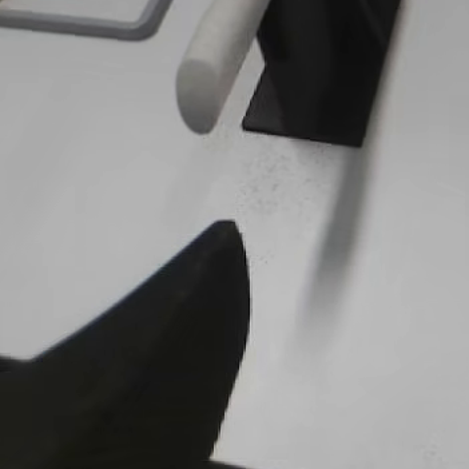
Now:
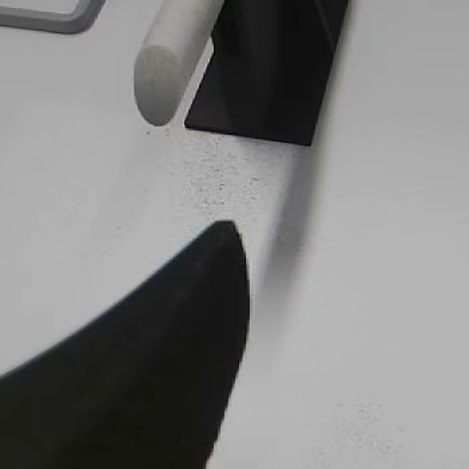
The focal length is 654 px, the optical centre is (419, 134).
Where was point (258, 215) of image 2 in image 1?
[311, 216]
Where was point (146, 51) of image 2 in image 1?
[186, 64]
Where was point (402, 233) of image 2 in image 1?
[450, 234]
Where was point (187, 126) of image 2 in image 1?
[244, 128]
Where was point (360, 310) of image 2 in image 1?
[407, 312]
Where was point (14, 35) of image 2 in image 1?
[85, 44]
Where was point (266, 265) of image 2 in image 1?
[317, 267]
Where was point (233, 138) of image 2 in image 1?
[286, 139]
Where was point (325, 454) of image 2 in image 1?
[372, 454]
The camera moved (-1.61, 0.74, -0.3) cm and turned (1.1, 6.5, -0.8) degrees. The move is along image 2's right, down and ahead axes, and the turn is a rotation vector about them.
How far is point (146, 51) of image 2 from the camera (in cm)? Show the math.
In image 1: (186, 64)
Lens distortion: small
Corrected for the turn = (186, 64) rotated by (-1.1, -6.5, 0.8) degrees = (100, 70)
Shift in x = 100 − 146 = -46 px
Pixels from centre = 100 − 419 = -319 px
Depth = (focal length × move right − pixels from centre × move ahead) / shift = (654 × (-1.61) − (-319) × (-0.3)) / (-46) = (-1052.94 − 95.7) / (-46) = -1148.64 / (-46) = 25.0 cm
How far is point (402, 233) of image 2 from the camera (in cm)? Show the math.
In image 1: (450, 234)
Lens distortion: small
Corrected for the turn = (450, 234) rotated by (-1.1, -6.5, 0.8) degrees = (374, 247)
Shift in x = 374 − 402 = -28 px
Pixels from centre = 374 − 419 = -45 px
Depth = (focal length × move right − pixels from centre × move ahead) / shift = (654 × (-1.61) − (-45) × (-0.3)) / (-28) = (-1052.94 − 13.5) / (-28) = -1066.44 / (-28) = 38.1 cm
